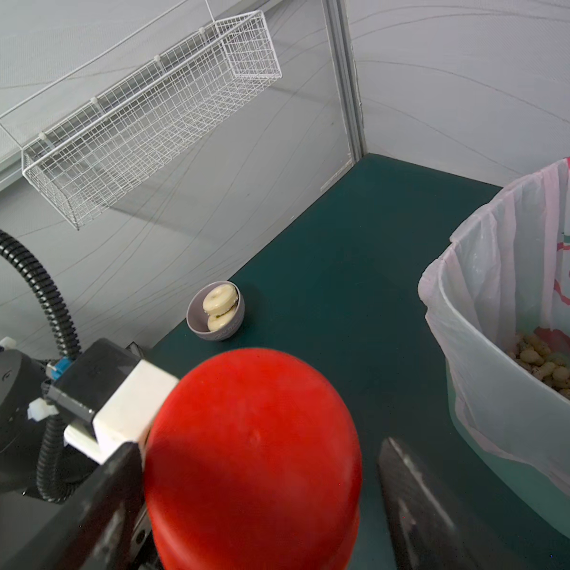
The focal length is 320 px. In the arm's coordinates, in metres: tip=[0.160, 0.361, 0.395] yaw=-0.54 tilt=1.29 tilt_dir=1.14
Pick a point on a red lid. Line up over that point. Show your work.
Red lid: at (252, 470)
Where the gripper would land: below the image
Error right in the image ≈ 0.001 m
Error up in the image ≈ -0.005 m (measured parallel to the ground, though from here the point appears above the landing spot)
Image right, in the arm's axes = (cos(yaw), sin(yaw)) = (cos(-0.54), sin(-0.54)) = (0.858, -0.514)
Image up, in the arm's axes = (-sin(yaw), cos(yaw)) = (0.514, 0.858)
Move = error right × image right + error up × image up = 0.001 × (0.858, -0.514) + (-0.005) × (0.514, 0.858) = (-0.002, -0.005) m
Goal = tip + move = (0.160, 0.361) + (-0.002, -0.005) = (0.158, 0.356) m
Length of the move = √((-0.002)² + (-0.005)²) = 0.005 m
Lined up to begin with (within 0.02 m)? 0.005 < 0.02, so yes
